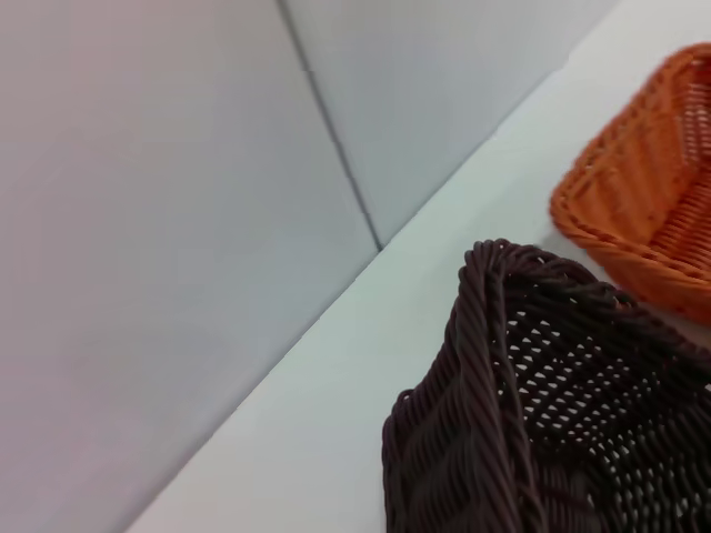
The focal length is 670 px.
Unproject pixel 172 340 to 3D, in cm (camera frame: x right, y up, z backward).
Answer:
(-12.4, -5.0, -47.9)

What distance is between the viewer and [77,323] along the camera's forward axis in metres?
0.416

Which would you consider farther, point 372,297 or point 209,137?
point 372,297

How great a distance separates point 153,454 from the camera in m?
0.506

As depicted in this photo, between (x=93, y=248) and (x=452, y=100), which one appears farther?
(x=452, y=100)

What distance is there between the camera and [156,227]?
432mm

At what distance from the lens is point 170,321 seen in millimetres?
470

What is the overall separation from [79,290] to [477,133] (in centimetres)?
39.8

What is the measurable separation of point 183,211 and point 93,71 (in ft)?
0.351

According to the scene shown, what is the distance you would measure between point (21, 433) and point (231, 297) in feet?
0.539

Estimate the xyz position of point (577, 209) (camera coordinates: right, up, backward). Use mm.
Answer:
(150, 40, -446)

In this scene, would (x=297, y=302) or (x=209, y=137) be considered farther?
(x=297, y=302)

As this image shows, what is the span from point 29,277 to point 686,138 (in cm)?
46.3

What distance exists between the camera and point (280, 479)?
1.606 feet

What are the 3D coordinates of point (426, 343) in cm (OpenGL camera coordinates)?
(6.0, -5.7, -52.0)

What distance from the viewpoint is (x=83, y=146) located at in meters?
0.378

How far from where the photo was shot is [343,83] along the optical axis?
50.0 cm

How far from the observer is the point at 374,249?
2.006 ft

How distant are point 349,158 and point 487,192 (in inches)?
5.86

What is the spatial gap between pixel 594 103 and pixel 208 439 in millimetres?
462

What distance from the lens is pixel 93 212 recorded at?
0.397 m
